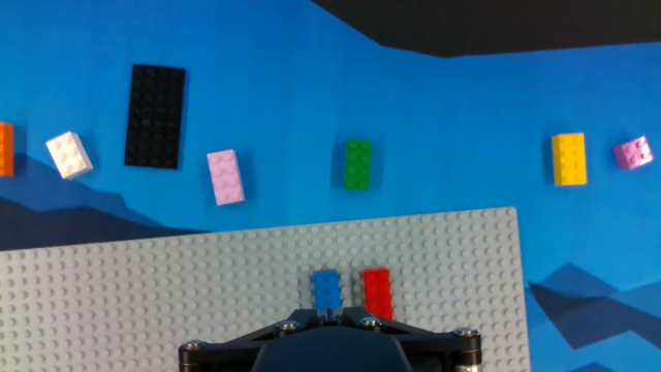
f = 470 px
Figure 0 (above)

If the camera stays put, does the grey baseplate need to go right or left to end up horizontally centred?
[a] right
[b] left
[a]
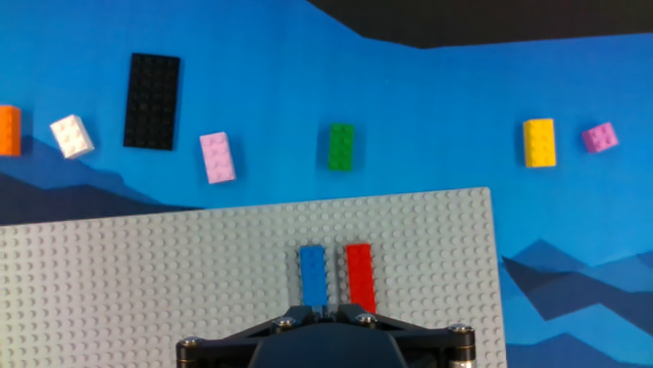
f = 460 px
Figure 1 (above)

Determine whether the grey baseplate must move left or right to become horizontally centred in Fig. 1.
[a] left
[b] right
[b]
